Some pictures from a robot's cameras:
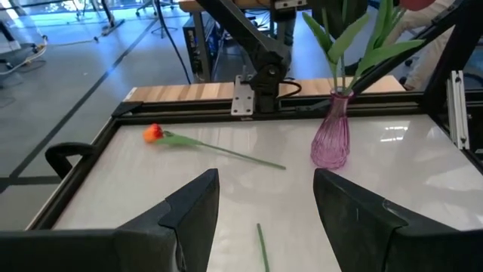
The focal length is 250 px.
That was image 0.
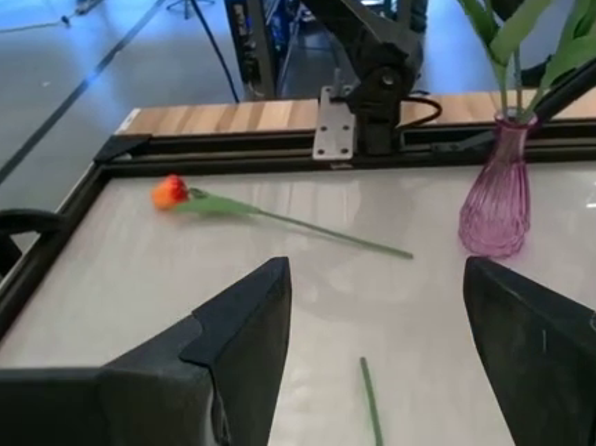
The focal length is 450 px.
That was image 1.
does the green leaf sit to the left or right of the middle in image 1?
Right.
